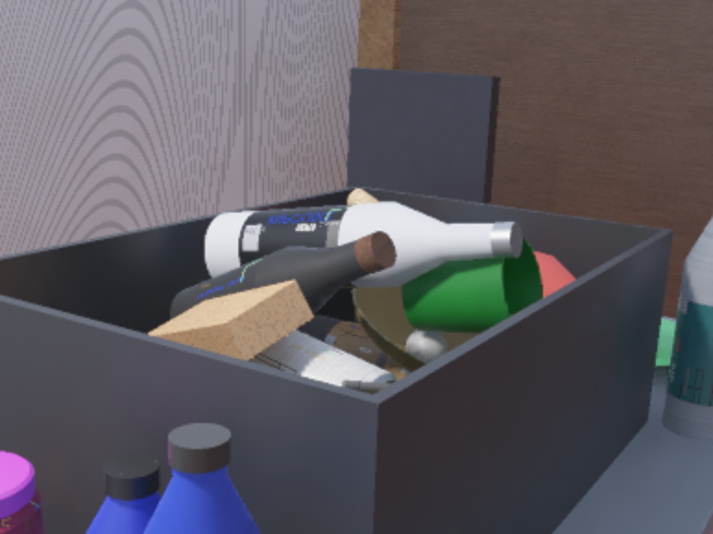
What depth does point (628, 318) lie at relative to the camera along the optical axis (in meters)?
0.855

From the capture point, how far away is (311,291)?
2.391ft

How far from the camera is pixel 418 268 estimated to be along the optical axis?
0.785 meters

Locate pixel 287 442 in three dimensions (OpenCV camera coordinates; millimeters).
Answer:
(-38, 97, 497)

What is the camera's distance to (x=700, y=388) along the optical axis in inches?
37.23

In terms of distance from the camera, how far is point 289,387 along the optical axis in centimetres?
48.9

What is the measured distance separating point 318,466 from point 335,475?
0.011 metres

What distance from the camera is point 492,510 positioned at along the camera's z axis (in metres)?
0.625

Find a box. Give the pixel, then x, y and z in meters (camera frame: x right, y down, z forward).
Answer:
[241,320], at (-0.081, 0.038, 0.642)

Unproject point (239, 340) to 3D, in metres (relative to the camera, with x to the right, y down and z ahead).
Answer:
(-0.082, 0.052, 0.639)

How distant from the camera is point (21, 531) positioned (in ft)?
1.654

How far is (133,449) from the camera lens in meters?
0.568
